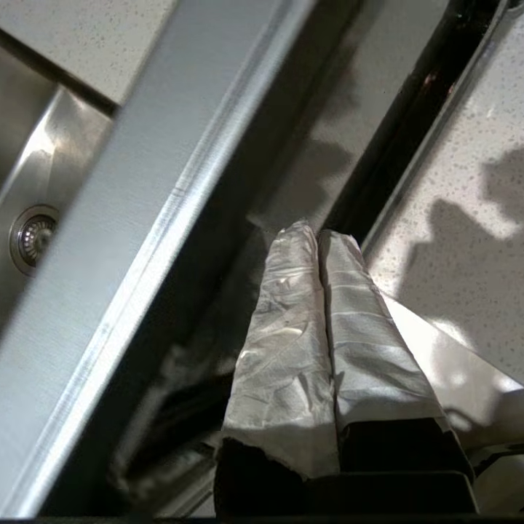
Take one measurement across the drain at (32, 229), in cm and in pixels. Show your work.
True size ≈ 10.7 cm
Edge pixels: (18, 268), (42, 205)
Apparent size = √((42 − 18)² + (268 − 205)²) = 67 px
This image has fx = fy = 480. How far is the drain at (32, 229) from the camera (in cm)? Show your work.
Distance = focal length × true size ÷ apparent size = 480 × 10.7 ÷ 67 = 76.7 cm
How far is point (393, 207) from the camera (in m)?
0.381
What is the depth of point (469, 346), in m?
0.360
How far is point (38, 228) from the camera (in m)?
0.733
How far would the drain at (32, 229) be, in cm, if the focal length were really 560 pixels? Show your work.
Distance = focal length × true size ÷ apparent size = 560 × 10.7 ÷ 67 = 89.4 cm
